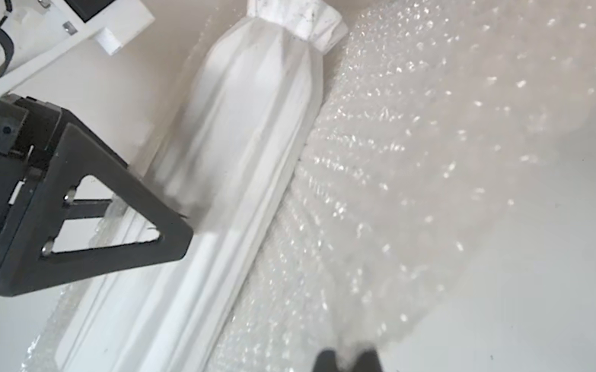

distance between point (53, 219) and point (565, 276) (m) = 0.257
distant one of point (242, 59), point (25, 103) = point (242, 59)
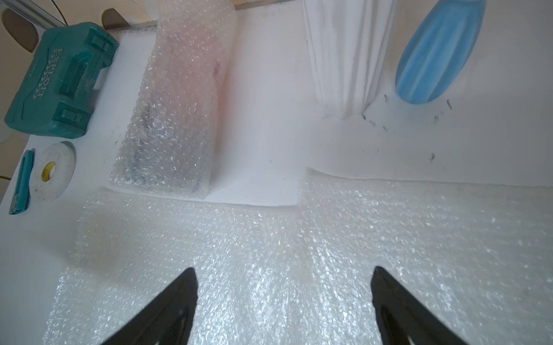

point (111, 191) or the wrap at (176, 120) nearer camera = wrap at (176, 120)
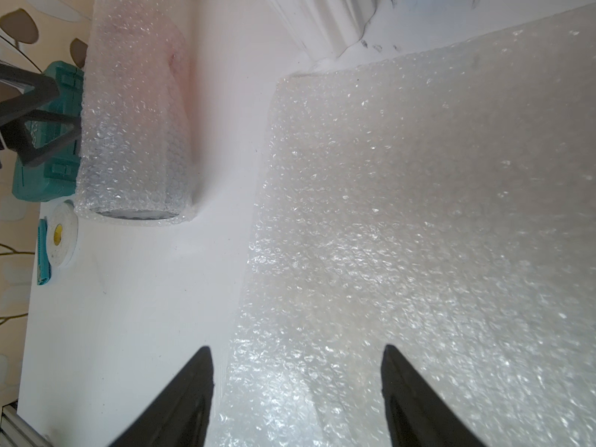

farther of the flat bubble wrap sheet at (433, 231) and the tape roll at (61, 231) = tape roll
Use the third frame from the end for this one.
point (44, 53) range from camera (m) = 0.273
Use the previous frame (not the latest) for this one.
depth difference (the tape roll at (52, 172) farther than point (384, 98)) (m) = 0.158
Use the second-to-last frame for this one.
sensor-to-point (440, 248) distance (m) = 0.210
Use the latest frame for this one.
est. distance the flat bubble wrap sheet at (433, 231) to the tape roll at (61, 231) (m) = 0.650
